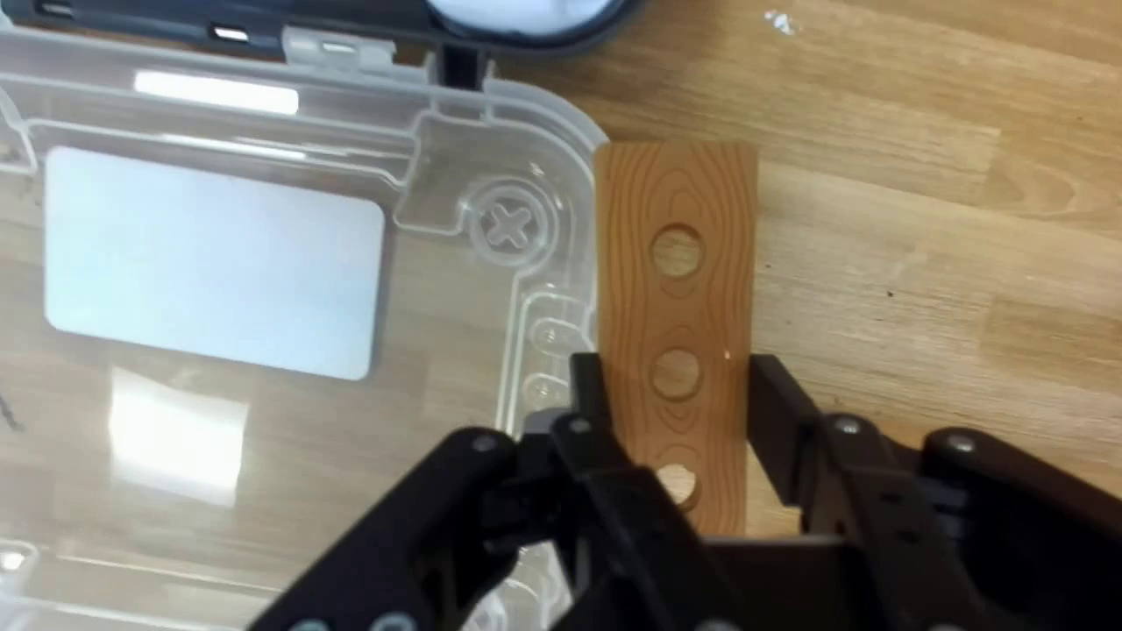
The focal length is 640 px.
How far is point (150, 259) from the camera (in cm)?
23.5
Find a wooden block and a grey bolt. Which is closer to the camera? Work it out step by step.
Wooden block: pixel (676, 187), depth ≈ 15.6 cm
Grey bolt: pixel (960, 441), depth ≈ 11.8 cm
Comparison: 11.8 < 15.6
Closer to the camera: grey bolt
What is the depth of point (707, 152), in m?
0.156
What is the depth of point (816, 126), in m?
0.216
